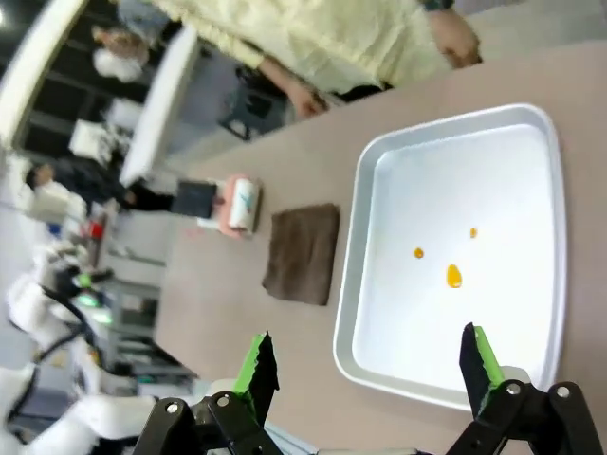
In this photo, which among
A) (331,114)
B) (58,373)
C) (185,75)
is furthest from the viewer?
(58,373)

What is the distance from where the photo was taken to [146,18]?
11.497ft

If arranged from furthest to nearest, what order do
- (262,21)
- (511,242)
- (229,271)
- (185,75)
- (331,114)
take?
(185,75)
(229,271)
(331,114)
(262,21)
(511,242)

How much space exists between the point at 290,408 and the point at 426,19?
72.3 centimetres

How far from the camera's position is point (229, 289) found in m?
0.743

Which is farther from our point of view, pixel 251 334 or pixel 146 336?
pixel 146 336

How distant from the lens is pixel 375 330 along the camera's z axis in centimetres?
45.2

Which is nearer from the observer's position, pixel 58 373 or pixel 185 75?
pixel 185 75

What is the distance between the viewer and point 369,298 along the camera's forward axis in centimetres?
47.2

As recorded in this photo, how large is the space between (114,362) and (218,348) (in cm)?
174.7

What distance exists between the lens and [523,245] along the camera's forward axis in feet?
1.083

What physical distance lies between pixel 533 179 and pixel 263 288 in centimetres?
49.5

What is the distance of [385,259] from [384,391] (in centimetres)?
18.1

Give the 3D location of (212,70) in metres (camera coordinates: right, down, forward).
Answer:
(-0.925, -1.811, 3.370)

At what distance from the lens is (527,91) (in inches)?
13.64

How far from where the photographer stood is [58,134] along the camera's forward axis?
466.8 cm

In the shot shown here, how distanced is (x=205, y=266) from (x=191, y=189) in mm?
236

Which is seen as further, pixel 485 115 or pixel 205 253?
pixel 205 253

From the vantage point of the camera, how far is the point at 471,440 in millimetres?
65

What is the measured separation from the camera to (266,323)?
0.622 m

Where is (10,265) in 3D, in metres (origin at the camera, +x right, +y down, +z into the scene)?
(-4.156, 0.403, 3.751)

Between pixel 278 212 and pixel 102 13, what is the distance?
6.463 m

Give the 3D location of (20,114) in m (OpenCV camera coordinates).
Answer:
(-4.494, -2.002, 4.016)
